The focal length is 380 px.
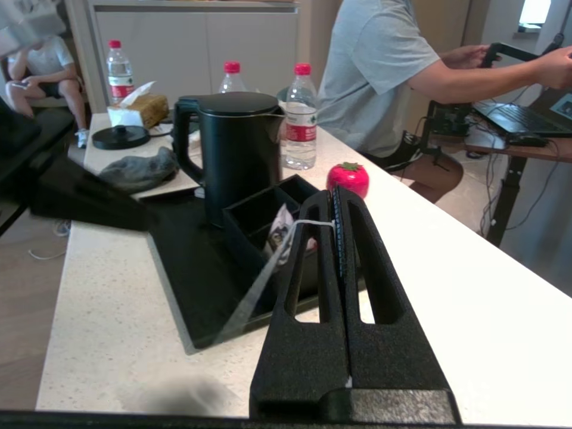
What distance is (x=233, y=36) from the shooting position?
2.17 meters

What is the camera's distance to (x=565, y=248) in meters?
1.55

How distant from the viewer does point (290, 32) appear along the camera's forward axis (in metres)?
2.26

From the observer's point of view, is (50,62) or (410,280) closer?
(410,280)

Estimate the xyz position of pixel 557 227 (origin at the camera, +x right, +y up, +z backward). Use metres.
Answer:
(1.148, -0.056, -1.571)

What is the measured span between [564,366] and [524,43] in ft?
12.78

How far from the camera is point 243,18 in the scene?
2141mm

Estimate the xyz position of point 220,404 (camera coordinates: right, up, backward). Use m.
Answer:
(-0.060, -0.175, -0.359)

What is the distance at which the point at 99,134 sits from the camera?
3.282 feet

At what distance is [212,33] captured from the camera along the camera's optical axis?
2125 millimetres

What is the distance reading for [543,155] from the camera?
3.477ft

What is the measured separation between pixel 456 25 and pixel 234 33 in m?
1.80

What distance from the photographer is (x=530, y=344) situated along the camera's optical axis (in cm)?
40.6

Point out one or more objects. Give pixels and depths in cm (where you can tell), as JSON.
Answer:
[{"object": "kettle", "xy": [237, 155], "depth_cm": 56.1}, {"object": "thin white string", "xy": [322, 223]}]

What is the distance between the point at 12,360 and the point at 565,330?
1.76 metres

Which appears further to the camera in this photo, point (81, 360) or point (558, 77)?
point (558, 77)

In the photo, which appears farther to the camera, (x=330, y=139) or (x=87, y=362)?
(x=330, y=139)

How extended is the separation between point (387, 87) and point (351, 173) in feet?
1.86
